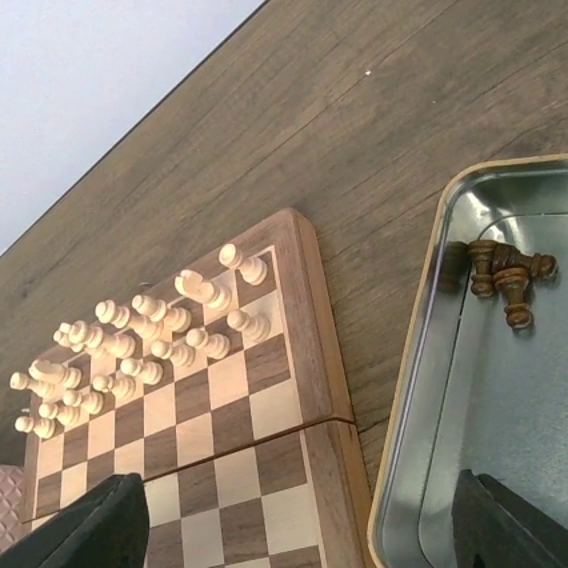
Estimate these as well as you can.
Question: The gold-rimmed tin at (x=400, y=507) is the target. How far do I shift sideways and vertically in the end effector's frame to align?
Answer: 0.045 m right and 0.099 m down.

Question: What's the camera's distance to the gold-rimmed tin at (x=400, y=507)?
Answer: 0.227 m.

